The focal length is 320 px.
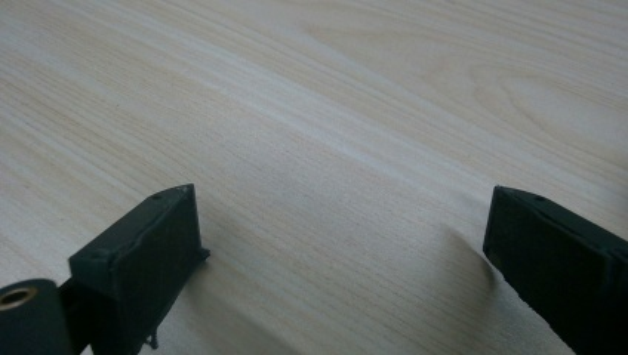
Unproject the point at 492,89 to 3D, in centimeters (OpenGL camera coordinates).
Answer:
(7.5, 3.7, -13.5)

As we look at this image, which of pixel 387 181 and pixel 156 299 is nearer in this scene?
pixel 156 299

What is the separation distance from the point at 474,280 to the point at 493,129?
0.200 feet

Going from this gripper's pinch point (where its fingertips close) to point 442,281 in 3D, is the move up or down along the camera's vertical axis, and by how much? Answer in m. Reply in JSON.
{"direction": "down", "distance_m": 0.025}

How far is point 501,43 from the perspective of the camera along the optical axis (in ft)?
0.49

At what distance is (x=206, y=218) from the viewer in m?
0.10

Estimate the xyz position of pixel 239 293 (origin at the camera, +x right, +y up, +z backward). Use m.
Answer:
(-0.022, -0.034, -0.093)

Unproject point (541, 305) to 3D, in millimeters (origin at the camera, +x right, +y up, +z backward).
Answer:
(50, -28, -70)

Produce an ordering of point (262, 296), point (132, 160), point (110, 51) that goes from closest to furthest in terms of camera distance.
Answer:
point (262, 296) < point (132, 160) < point (110, 51)

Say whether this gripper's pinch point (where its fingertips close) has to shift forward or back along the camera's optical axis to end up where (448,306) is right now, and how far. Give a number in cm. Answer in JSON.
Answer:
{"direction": "back", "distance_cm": 1.9}

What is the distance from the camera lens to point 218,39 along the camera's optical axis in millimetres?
145

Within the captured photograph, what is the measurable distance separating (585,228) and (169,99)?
0.13 m

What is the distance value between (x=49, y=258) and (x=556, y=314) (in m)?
0.13

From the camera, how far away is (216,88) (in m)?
0.13

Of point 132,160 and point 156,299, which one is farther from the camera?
point 132,160

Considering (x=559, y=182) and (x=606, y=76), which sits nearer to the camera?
(x=559, y=182)

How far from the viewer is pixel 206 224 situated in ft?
0.34

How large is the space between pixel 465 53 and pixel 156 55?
137 millimetres

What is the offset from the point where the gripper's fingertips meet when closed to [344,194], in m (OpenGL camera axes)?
(0.002, 0.001, 0.003)

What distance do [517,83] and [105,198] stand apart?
166 mm

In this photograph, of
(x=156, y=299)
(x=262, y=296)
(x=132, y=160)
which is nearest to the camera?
(x=156, y=299)

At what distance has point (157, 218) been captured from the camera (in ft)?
0.22

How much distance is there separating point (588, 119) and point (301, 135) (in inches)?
4.57

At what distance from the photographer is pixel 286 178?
0.367ft

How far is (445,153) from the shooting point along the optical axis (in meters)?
0.12

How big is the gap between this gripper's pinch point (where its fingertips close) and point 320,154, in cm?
1.7

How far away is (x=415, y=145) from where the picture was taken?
0.12 metres
